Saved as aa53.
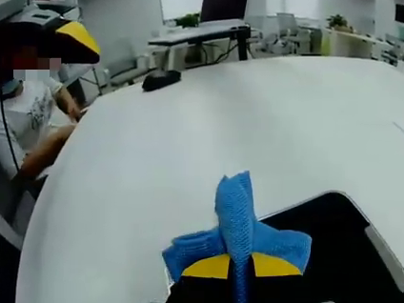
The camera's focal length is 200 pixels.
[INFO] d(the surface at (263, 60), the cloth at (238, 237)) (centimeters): 58.0
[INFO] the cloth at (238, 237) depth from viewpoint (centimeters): 10.7
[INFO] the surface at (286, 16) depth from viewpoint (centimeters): 304.7
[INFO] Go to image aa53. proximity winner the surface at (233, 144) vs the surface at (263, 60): surface at (233, 144)
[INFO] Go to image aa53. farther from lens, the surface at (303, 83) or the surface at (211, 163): surface at (303, 83)
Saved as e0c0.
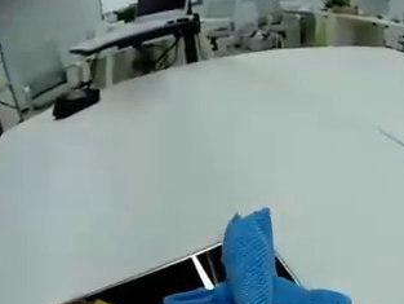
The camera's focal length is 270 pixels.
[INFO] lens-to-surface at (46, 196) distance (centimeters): 25.6
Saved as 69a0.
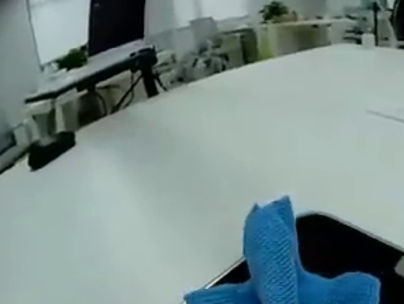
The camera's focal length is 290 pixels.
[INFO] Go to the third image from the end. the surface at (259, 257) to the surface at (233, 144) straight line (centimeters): 15.6
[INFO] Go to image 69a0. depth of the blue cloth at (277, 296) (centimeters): 10.2
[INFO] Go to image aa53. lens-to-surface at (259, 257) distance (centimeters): 9.1
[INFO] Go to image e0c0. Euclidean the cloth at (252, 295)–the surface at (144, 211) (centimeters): 12.6
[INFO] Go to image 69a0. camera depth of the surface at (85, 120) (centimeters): 307.6
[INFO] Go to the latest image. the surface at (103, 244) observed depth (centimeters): 21.5
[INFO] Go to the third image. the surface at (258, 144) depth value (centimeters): 30.3
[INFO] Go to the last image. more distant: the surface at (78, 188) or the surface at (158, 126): surface at (158, 126)
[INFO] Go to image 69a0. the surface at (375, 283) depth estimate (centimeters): 10.3
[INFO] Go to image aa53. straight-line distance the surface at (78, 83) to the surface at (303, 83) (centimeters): 368.4
